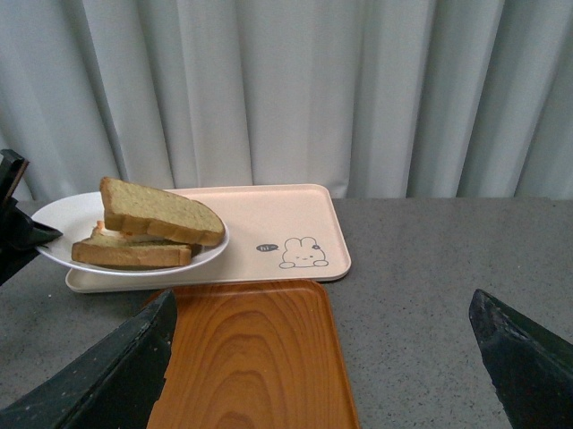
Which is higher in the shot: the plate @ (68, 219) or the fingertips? The plate @ (68, 219) is higher in the shot.
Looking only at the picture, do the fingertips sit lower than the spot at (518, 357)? No.
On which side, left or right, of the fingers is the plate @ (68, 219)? Looks like left.
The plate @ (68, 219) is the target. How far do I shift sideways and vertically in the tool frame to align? Move the gripper 10.9 in to the left and 5.9 in down.
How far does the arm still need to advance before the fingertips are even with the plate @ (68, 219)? 11.8 in.
